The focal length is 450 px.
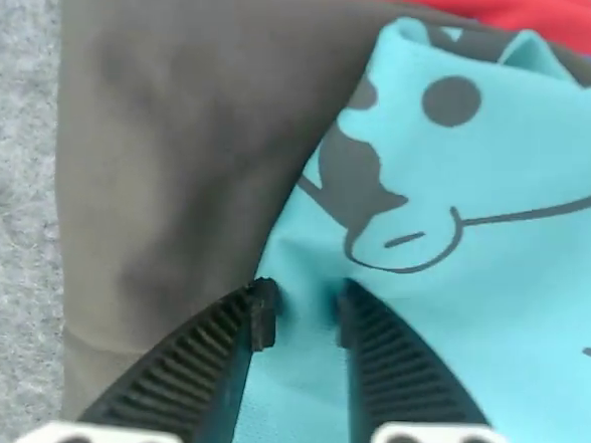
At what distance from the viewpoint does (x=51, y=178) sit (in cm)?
17.3

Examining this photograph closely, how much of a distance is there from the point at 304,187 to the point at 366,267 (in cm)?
3.0

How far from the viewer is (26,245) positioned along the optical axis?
181 millimetres

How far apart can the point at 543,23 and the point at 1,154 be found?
0.19 metres

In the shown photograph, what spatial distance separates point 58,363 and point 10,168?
8.5cm

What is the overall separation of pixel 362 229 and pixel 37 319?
0.480ft

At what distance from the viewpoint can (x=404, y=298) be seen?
13.5cm

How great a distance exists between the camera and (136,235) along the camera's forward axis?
0.455ft

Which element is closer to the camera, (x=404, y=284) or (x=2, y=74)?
(x=404, y=284)

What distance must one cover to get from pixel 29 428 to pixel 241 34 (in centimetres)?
19.7

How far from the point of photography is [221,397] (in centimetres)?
9.1

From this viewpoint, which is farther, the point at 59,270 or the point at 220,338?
the point at 59,270

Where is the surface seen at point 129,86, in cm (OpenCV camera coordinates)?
(-4.9, -4.0, 13.5)

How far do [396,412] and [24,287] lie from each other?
164mm

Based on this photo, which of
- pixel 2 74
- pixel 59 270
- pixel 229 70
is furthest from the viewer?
pixel 59 270

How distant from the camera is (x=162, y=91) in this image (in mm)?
135

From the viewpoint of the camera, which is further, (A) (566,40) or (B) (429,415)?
(A) (566,40)

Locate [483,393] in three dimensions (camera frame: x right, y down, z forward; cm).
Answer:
(5.8, 5.3, 13.9)

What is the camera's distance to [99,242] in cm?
14.3

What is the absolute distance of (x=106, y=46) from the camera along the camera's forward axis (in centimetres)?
13.2

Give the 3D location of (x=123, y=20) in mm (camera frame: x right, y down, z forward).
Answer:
(-49, -57, 131)

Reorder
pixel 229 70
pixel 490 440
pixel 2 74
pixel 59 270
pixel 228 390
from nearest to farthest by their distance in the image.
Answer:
pixel 490 440 < pixel 228 390 < pixel 229 70 < pixel 2 74 < pixel 59 270

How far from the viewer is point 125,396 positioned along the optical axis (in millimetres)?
86
